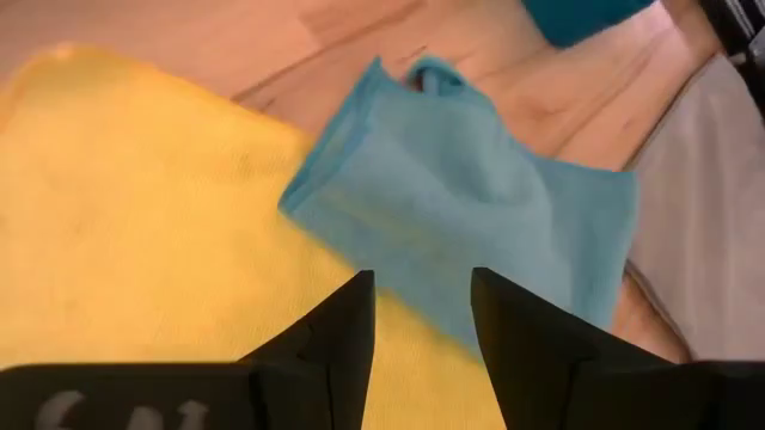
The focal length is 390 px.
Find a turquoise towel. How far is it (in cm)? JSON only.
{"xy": [421, 191], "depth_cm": 20.2}
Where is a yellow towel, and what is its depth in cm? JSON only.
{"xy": [160, 270], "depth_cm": 18.2}
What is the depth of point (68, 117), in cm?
17.7
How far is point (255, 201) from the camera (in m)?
0.204
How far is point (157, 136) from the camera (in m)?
0.190
